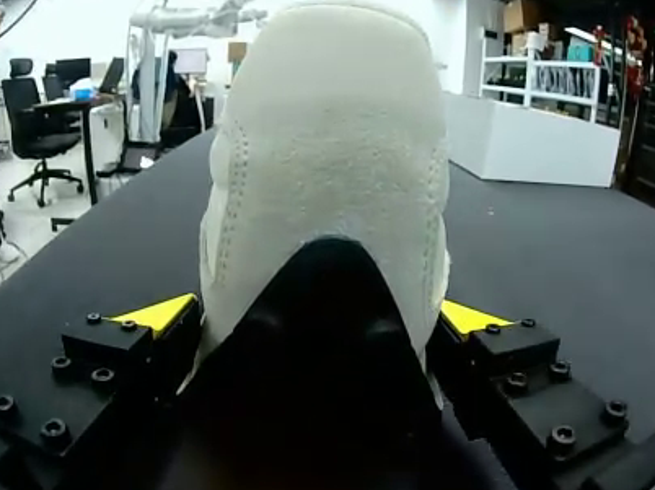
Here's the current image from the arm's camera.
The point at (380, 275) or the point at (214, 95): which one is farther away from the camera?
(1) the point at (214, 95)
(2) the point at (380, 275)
1
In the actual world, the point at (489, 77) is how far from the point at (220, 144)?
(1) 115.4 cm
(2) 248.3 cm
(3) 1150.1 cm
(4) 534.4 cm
4
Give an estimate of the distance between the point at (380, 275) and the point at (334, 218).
1.5 cm
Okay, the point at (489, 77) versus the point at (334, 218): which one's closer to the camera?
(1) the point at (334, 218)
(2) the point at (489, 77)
1
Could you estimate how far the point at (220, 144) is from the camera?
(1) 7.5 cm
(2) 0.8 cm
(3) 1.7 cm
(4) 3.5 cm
1
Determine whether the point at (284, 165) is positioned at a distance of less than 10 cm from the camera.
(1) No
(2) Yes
2
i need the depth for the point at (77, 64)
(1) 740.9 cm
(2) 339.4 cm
2
